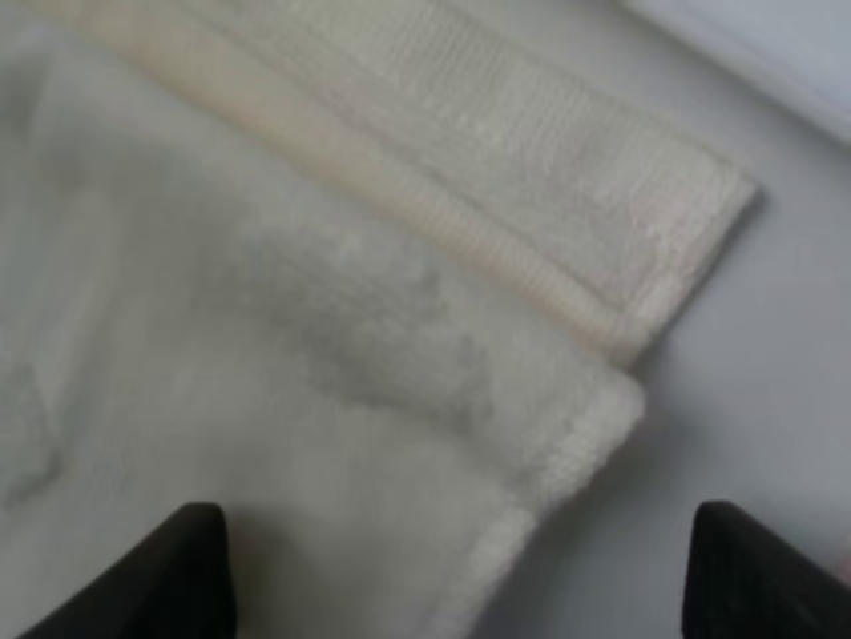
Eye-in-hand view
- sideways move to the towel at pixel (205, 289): left by 1.3 inches
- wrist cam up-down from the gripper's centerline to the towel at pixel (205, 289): up by 1.4 inches
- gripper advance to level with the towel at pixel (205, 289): 0.3 inches
